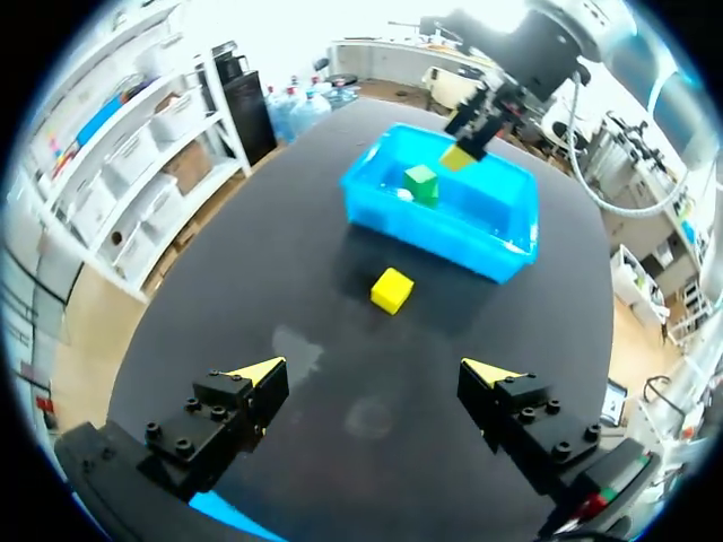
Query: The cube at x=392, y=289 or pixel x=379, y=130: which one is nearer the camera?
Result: The cube at x=392, y=289.
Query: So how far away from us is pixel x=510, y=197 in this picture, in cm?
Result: Around 31.3 centimetres.
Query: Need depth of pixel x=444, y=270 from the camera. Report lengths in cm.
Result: Around 27.9 centimetres.
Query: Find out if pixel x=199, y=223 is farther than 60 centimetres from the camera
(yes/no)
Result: Yes.
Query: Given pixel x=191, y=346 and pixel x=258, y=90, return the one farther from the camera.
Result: Pixel x=258, y=90.
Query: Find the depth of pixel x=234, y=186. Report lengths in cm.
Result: Around 134.2 centimetres.
